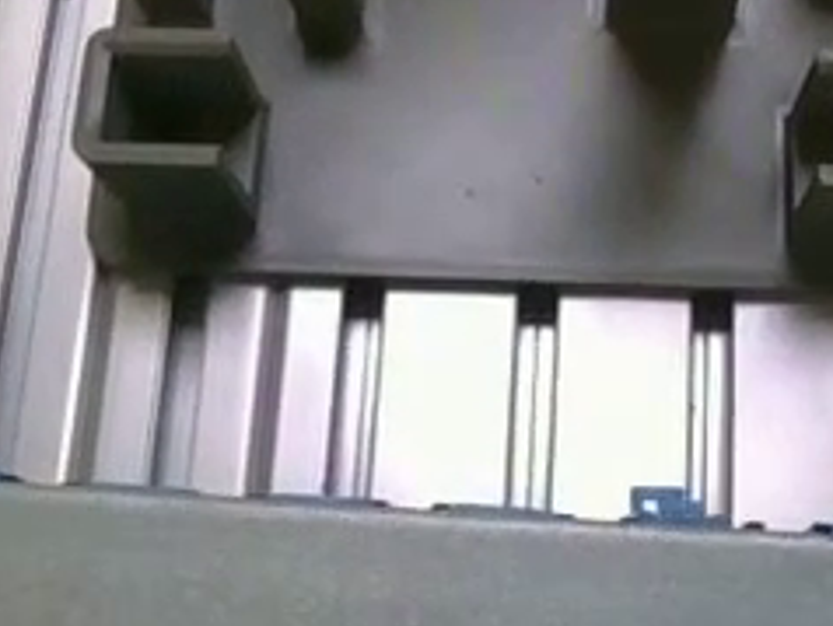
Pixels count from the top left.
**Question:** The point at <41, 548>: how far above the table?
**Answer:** It's 172 mm up.

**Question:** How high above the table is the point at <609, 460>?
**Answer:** Its height is 0 mm.

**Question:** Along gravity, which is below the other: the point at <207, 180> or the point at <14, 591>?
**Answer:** It's the point at <207, 180>.

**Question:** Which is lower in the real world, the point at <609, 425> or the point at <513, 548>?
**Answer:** It's the point at <609, 425>.

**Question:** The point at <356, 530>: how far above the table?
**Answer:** It's 173 mm up.

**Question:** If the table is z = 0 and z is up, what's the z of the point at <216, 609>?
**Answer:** It's 172 mm up.

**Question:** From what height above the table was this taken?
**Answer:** The camera is at 298 mm.

